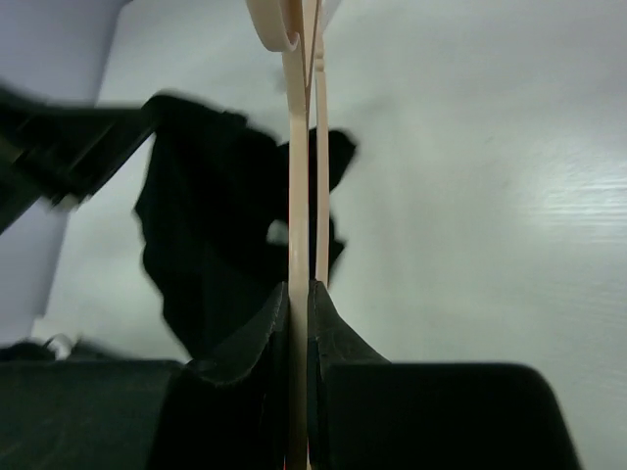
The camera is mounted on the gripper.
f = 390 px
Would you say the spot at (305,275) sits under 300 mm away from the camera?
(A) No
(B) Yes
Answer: (B) Yes
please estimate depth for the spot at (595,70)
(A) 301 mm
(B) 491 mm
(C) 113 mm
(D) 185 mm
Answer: (A) 301 mm
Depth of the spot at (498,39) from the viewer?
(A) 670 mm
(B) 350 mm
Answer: (B) 350 mm
